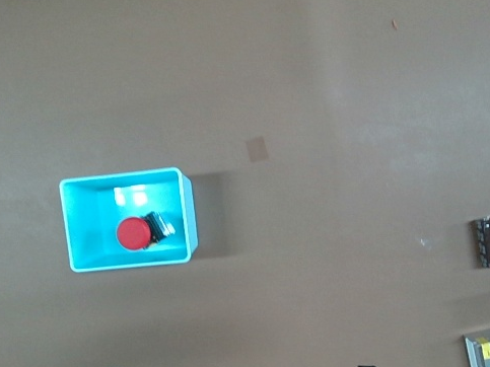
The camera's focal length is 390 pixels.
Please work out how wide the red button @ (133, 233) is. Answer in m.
0.038 metres
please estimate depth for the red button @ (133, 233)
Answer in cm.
44.3 centimetres
